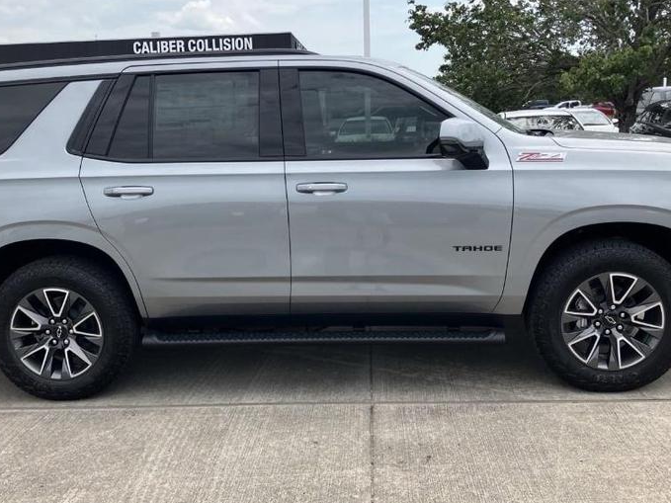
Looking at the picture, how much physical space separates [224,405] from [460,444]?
137cm

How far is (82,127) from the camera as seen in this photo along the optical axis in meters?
4.58

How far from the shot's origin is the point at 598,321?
4528 mm

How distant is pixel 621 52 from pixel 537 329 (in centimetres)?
1553

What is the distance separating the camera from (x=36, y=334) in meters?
4.61

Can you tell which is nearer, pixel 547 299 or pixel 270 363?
pixel 547 299

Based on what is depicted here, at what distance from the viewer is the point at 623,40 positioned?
19893 mm

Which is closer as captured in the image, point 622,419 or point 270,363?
point 622,419

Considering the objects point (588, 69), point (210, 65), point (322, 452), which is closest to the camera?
point (322, 452)

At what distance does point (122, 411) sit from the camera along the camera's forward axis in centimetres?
453

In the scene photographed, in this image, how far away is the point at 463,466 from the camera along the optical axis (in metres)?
3.72

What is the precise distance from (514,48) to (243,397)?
710 inches

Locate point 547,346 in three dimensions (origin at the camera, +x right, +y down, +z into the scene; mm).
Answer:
(1161, 519, 4524)

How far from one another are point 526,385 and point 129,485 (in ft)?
7.73

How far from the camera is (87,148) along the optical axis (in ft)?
14.9

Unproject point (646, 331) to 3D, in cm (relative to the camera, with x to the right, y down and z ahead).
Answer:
(169, 44, 452)

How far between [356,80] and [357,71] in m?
0.05

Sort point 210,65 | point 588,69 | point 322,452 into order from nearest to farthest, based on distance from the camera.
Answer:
point 322,452 → point 210,65 → point 588,69

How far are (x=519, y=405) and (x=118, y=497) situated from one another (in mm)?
2178

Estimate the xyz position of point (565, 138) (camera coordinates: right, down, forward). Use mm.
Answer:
(1320, -646, 4761)

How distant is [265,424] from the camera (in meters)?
4.28

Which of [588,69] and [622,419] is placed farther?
[588,69]

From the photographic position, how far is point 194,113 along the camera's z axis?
15.1ft
